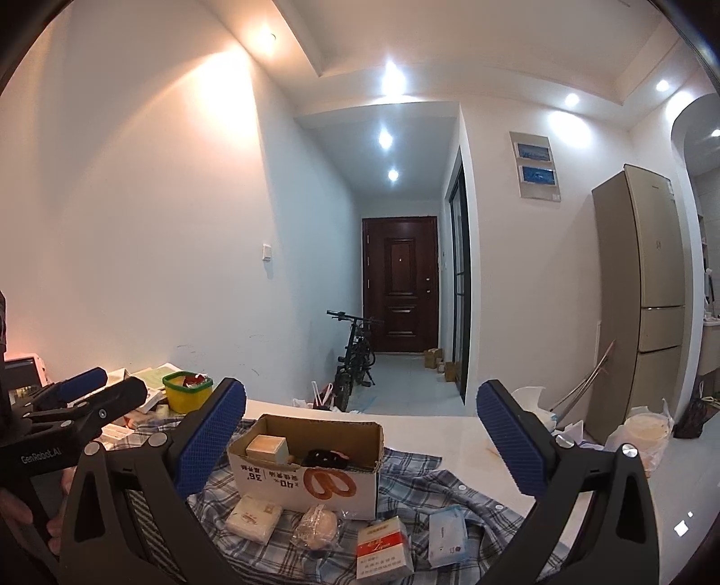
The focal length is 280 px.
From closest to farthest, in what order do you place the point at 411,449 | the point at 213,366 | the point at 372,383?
the point at 411,449 < the point at 213,366 < the point at 372,383

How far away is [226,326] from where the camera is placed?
47.47 inches

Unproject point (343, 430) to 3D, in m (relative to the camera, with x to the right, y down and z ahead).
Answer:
(-0.025, 0.213, 0.417)

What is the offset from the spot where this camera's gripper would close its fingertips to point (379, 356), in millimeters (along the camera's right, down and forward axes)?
(315, 831, 4135)

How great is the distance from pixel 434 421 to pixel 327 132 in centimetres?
239.3

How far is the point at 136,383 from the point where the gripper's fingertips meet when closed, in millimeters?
138

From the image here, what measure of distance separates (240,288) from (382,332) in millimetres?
3270

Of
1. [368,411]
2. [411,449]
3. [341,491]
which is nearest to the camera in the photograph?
[341,491]

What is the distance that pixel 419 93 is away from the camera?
157.0cm

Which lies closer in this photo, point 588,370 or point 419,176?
point 588,370

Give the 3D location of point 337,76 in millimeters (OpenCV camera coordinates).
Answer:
(-142, -1506, 1404)

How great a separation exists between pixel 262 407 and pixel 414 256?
3866 millimetres

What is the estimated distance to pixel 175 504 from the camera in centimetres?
4.0

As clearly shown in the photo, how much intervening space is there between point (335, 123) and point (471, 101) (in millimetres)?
1099

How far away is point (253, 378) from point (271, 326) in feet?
1.148

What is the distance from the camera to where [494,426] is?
85 millimetres

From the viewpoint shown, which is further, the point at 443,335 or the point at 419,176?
the point at 443,335

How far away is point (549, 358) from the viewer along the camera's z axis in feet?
4.798

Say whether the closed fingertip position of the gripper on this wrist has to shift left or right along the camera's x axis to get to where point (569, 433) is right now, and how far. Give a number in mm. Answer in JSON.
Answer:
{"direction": "right", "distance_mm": 368}

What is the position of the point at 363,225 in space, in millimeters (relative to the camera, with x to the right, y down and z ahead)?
(73, -1217, 4393)

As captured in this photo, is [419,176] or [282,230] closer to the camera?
[282,230]

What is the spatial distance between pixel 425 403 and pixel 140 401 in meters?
2.588

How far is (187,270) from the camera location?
0.953m

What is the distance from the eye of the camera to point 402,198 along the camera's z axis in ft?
13.524

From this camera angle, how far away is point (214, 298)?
1122 mm

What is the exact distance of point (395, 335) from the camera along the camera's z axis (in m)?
4.345

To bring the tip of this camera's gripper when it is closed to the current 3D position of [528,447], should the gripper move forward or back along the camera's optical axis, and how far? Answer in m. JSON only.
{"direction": "back", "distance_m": 0.065}
